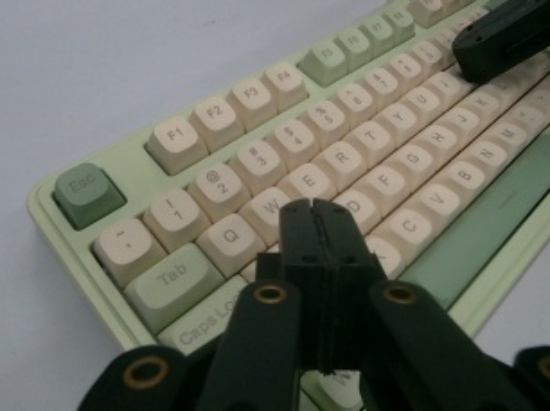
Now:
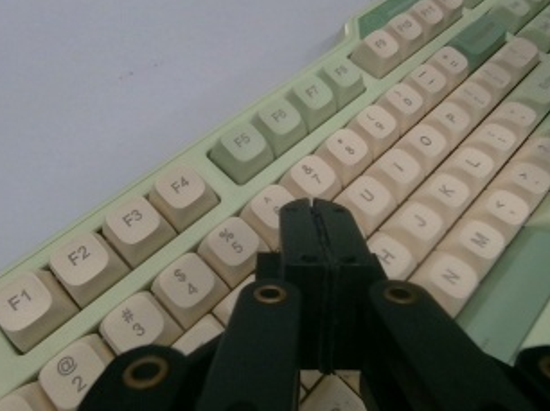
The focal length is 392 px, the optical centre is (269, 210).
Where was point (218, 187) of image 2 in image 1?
[307, 87]
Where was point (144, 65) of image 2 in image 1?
[224, 17]
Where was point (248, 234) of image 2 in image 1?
[337, 112]
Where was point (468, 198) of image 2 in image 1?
[498, 108]
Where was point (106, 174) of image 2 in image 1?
[201, 91]
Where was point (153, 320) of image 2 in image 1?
[272, 157]
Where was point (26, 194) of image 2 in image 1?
[137, 100]
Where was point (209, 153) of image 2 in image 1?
[297, 66]
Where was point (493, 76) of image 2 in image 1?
hidden
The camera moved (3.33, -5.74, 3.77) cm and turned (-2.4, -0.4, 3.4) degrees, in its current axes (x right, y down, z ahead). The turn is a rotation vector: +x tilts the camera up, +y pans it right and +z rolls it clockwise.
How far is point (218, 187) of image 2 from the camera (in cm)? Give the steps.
In image 1: (307, 87)
Lens distortion: small
With the camera's turn undone = (307, 87) rotated by (2.4, 0.4, -3.4) degrees = (302, 66)
Parallax in y = 66 − 187 = -121 px
Pixels from centre = 66 − 210 = -144 px
Depth = (focal length × move down − pixels from centre × move ahead) ÷ parallax = (392 × (-5.74) − (-144) × 3.77) ÷ (-121) = (-2250.08 − (-542.88)) ÷ (-121) = -1707.2 ÷ (-121) = 14.1 cm
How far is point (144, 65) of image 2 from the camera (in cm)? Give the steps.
In image 1: (224, 17)
Lens distortion: small
With the camera's turn undone = (224, 17) rotated by (2.4, 0.4, -3.4) degrees = (214, -1)
Parallax in x = 214 − 144 = 70 px
Pixels from centre = 214 − 269 = -55 px
Depth = (focal length × move right − pixels from centre × move ahead) ÷ parallax = (392 × 3.33 − (-55) × 3.77) ÷ 70 = (1305.36 − (-207.35)) ÷ 70 = 1512.71 ÷ 70 = 21.6 cm
